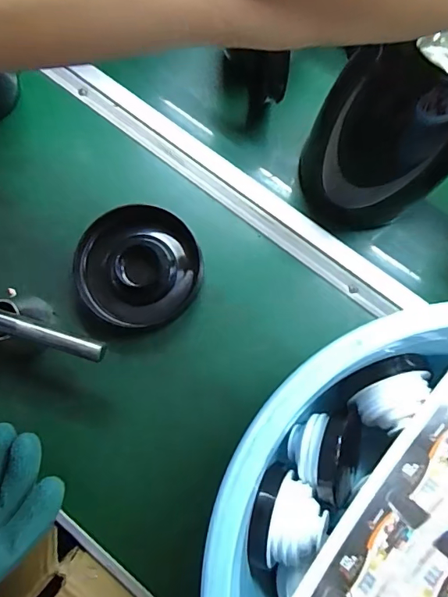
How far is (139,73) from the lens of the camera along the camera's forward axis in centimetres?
48.5

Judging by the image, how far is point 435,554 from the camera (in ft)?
1.05

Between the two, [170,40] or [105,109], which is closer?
[170,40]

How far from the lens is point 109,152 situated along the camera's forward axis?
0.47 metres

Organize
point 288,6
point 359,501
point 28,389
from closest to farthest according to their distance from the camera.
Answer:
point 288,6, point 359,501, point 28,389

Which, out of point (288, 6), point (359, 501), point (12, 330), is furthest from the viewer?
point (12, 330)

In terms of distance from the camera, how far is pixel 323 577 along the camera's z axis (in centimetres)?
30.6

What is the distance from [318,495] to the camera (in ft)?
1.18

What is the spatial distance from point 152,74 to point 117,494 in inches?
17.74

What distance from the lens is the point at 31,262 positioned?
1.483ft

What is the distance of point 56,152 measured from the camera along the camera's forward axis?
1.530 ft

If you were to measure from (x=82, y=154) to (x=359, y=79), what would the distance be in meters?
0.29

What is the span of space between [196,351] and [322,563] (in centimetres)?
20.8

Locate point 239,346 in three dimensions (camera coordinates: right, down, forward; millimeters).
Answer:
(15, 47, 444)

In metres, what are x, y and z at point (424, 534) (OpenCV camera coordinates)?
(0.141, 0.166, 0.324)

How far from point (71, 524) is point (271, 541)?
0.19m

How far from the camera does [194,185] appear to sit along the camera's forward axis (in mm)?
461

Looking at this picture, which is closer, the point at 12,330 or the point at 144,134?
the point at 12,330

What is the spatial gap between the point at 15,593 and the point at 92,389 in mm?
170

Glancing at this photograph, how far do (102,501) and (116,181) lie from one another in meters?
0.32

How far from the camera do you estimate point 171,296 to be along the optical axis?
0.44 meters

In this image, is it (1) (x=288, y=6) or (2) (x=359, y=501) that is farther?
(2) (x=359, y=501)

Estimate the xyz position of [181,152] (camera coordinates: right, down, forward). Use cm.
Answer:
(-4.6, -15.7, 46.1)
